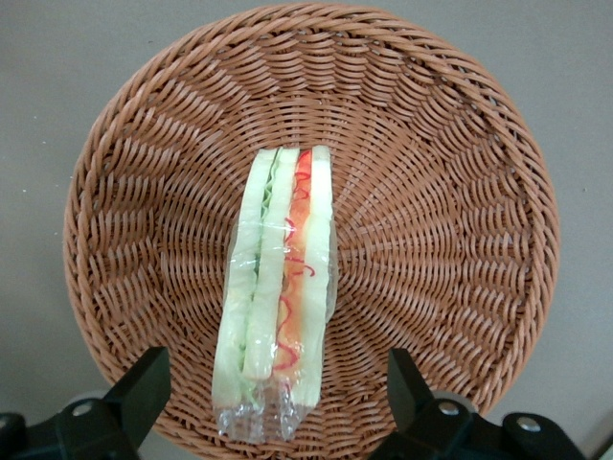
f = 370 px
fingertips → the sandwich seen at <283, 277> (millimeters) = 36
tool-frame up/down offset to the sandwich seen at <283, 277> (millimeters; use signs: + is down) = -29
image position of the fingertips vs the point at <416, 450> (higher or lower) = higher
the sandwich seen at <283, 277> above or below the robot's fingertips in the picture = above
